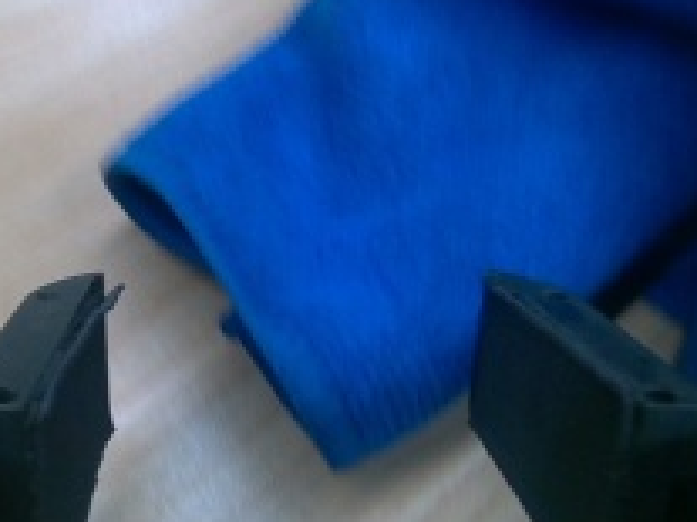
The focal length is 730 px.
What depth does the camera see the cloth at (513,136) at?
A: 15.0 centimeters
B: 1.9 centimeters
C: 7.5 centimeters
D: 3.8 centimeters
A
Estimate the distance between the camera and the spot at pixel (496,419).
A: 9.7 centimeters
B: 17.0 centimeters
A
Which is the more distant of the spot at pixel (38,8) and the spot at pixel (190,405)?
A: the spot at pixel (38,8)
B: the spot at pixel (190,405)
A
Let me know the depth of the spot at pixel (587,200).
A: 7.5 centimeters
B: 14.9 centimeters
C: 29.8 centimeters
B
